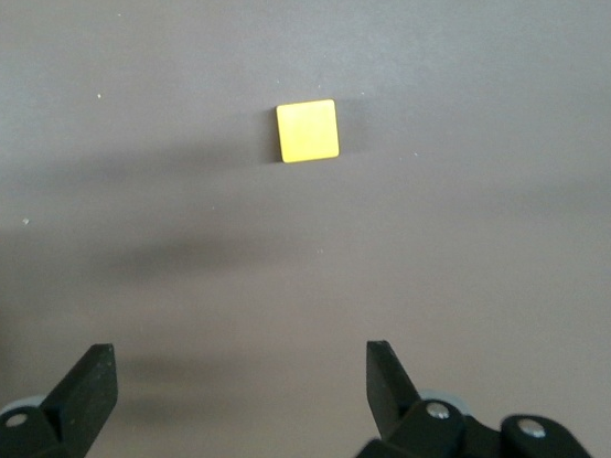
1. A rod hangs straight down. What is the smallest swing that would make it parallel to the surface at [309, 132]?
87 degrees.
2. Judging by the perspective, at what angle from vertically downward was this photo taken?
16 degrees.
